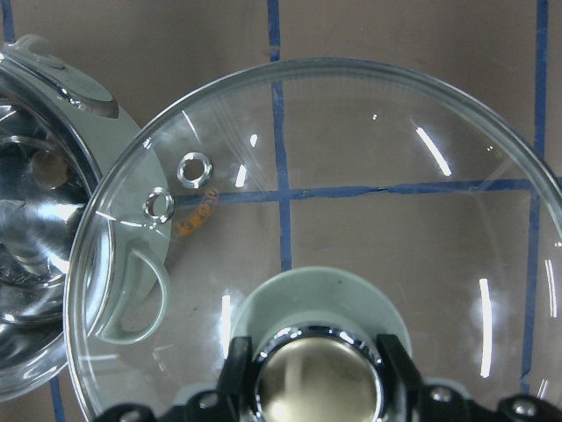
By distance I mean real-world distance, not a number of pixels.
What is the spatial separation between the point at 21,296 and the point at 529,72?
490 millimetres

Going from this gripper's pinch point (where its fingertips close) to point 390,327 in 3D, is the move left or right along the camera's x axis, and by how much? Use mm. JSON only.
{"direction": "right", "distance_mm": 28}

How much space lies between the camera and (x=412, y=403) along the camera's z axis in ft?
0.385

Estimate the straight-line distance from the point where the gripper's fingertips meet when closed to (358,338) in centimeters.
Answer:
3.2

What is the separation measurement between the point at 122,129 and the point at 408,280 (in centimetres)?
28.7

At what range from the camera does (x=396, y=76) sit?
0.618ft

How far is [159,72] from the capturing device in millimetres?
368

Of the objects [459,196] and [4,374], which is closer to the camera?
[4,374]

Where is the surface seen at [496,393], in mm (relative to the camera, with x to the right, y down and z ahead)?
(211, 186, 406)

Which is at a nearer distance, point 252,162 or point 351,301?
point 351,301

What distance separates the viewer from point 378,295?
6.17 inches

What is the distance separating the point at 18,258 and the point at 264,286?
29.9 cm

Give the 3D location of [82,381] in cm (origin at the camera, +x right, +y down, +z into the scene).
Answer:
(-10.1, 8.6, 20.1)

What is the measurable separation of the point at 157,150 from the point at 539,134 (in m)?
0.339

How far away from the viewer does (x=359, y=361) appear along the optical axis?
132 mm

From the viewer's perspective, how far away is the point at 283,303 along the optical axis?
15.8 cm

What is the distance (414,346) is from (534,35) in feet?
1.007

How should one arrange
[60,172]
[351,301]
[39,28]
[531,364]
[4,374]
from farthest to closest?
1. [531,364]
2. [39,28]
3. [60,172]
4. [4,374]
5. [351,301]

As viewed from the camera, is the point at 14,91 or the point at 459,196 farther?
the point at 459,196

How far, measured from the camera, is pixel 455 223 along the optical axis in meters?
0.382

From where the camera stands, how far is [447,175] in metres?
0.374

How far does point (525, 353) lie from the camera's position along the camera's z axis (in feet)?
1.310

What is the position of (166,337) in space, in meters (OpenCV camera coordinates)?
(-0.106, 0.113, 0.357)

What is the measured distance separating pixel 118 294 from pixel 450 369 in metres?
0.330

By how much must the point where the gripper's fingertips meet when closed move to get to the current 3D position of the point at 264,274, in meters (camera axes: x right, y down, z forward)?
(-0.032, 0.004, 0.231)

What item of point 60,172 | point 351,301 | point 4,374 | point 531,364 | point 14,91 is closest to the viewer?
point 351,301

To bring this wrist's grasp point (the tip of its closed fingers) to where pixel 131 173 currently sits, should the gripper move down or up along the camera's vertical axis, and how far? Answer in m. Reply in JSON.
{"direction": "up", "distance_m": 0.078}
